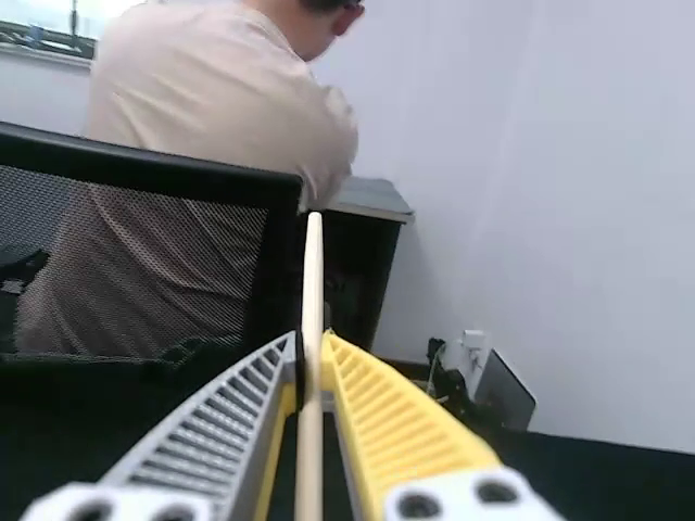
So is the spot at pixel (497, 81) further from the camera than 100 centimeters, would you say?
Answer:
Yes.
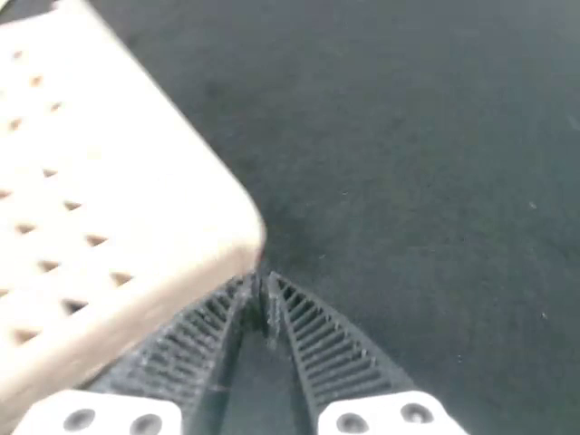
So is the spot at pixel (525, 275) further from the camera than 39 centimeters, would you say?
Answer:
No.
